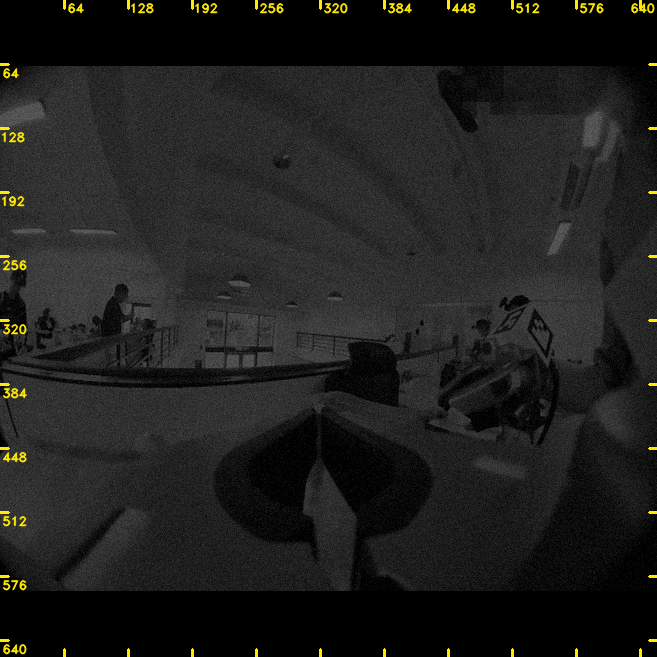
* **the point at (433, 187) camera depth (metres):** 2.20
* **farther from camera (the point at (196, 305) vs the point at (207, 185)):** point at (196, 305)
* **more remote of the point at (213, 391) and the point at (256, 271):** point at (256, 271)
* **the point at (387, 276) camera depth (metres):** 5.50
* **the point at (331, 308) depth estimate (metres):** 6.30
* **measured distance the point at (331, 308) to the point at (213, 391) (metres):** 5.89
